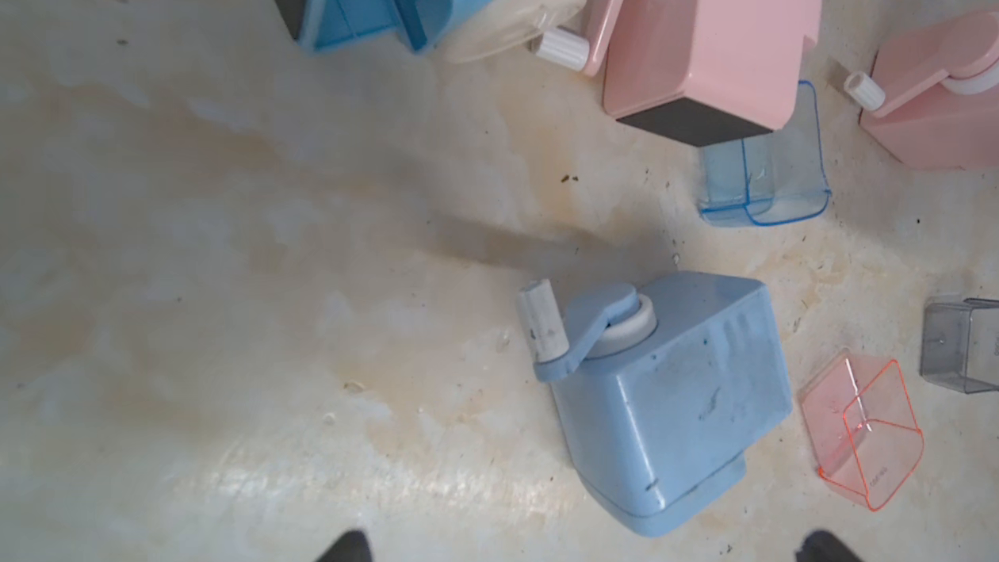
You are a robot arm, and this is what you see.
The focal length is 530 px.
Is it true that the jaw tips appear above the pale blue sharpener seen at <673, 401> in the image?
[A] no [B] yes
A
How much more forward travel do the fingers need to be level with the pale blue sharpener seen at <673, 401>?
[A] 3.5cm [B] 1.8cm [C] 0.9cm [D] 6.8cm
D
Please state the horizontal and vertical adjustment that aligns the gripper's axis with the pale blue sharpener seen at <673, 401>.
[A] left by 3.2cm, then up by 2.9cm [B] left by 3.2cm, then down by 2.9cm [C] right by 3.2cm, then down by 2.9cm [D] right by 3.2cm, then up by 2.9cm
C
